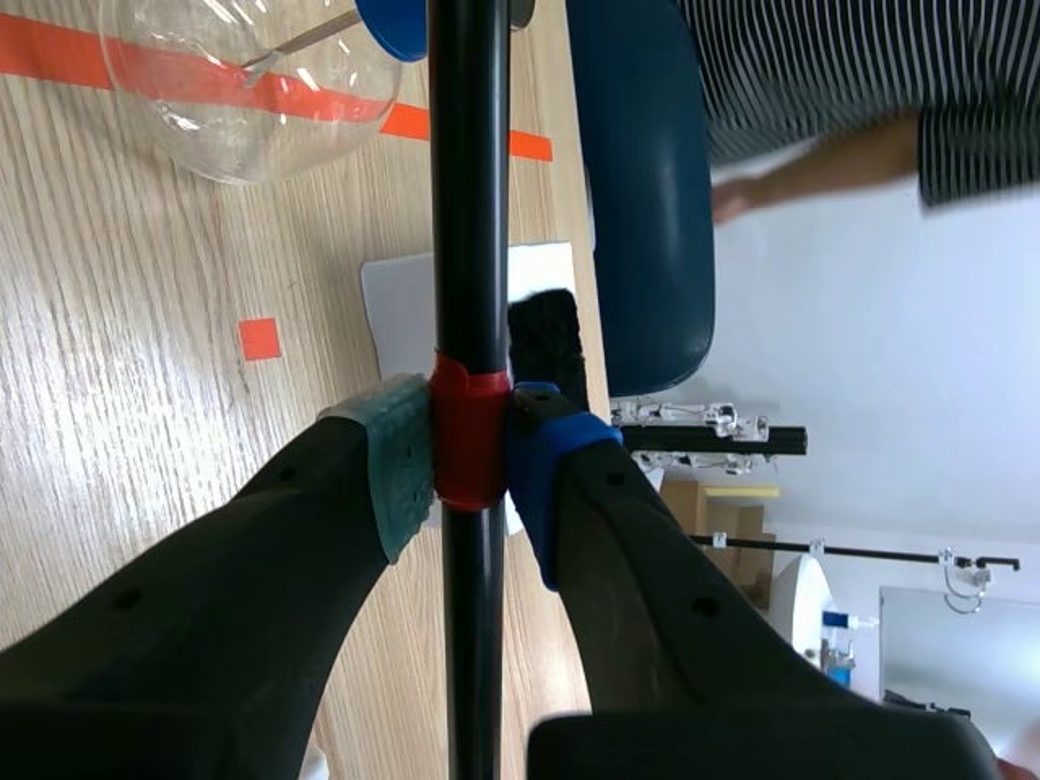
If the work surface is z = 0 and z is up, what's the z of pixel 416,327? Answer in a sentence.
Its height is 33 millimetres.
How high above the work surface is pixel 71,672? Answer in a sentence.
Its height is 206 millimetres.
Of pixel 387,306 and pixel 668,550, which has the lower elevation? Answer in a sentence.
It's pixel 387,306.
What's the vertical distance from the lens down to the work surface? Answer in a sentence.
The camera is at 265 millimetres.
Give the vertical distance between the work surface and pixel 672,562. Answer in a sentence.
Its height is 242 millimetres.
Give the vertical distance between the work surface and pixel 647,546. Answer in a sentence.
It's 239 millimetres up.
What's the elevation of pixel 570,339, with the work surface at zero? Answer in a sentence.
It's 85 millimetres up.
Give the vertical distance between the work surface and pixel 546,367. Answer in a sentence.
Its height is 81 millimetres.
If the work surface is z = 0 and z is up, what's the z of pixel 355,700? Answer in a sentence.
It's 0 millimetres up.
